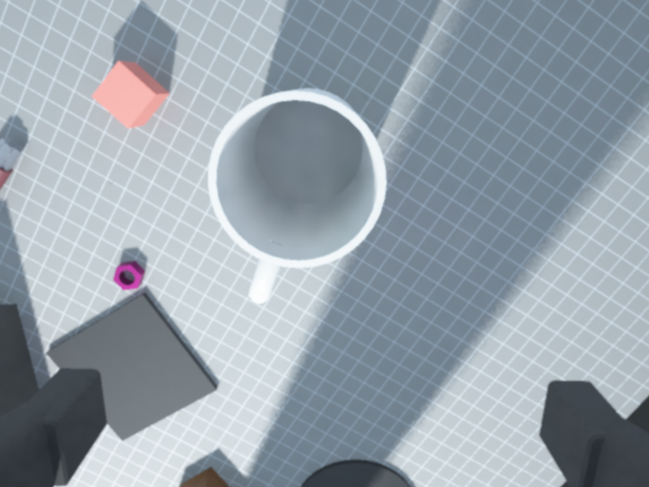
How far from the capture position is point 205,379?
13.33 inches

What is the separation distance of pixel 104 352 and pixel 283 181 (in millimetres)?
169

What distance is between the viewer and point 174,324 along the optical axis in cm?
33.2

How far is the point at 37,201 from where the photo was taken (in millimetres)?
307

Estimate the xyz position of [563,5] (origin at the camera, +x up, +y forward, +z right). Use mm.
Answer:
(127, 271, 127)

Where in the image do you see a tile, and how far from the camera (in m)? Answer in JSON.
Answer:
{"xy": [137, 366], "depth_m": 0.336}

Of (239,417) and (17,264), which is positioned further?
(239,417)

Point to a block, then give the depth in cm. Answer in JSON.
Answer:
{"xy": [130, 94], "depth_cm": 26.4}

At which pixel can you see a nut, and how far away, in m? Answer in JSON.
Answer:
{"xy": [124, 280], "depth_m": 0.318}

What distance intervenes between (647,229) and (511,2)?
15.8cm

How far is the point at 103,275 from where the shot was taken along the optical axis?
32.2cm

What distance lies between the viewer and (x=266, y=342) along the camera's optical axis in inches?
13.18

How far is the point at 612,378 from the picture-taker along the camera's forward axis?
1.116ft

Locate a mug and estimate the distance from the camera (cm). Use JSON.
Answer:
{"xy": [296, 181], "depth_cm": 29.8}

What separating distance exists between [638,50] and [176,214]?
0.915 feet

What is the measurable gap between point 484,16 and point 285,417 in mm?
282

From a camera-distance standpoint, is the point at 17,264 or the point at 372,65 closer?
the point at 372,65

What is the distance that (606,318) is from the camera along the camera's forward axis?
0.33 meters

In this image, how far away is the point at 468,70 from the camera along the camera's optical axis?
0.925ft

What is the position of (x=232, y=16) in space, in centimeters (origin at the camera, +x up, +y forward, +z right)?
(12.4, 27.4, -5.0)
